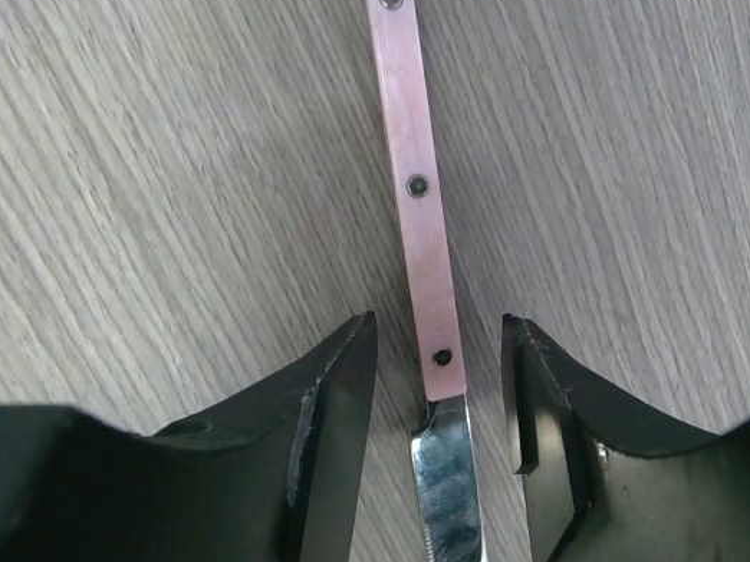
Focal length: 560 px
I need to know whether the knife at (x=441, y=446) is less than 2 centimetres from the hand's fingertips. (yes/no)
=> No.
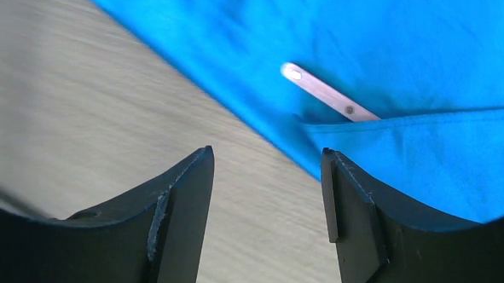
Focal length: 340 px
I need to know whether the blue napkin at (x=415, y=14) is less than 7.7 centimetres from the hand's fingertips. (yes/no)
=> No.
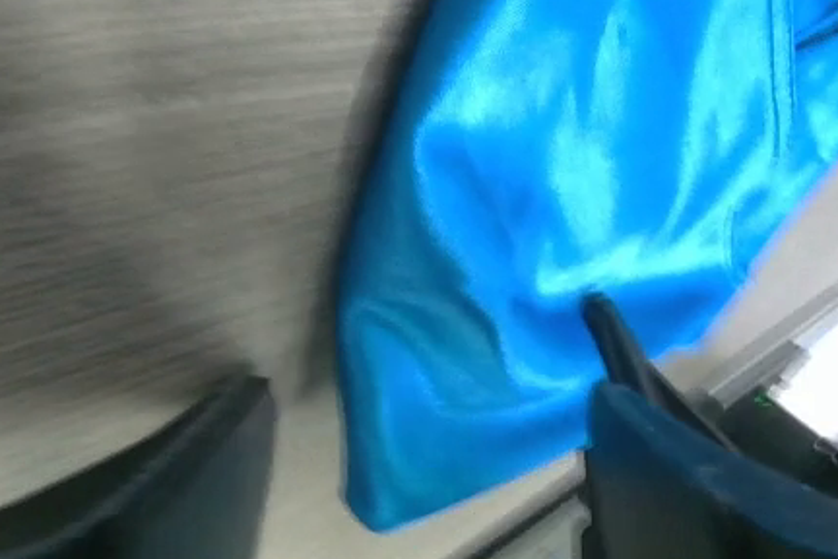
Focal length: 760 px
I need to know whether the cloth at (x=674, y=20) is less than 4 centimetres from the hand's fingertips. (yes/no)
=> No.
